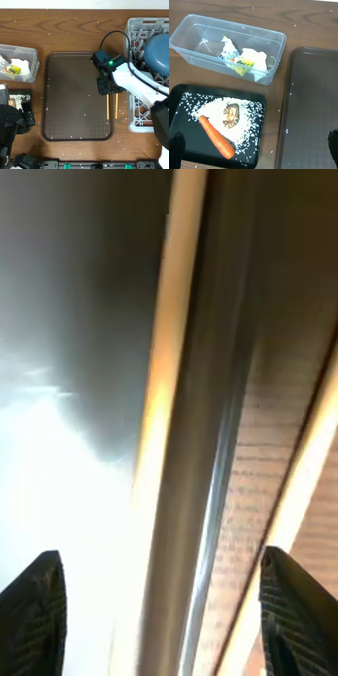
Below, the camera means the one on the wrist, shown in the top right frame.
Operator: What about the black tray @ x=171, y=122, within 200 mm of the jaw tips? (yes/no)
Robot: no
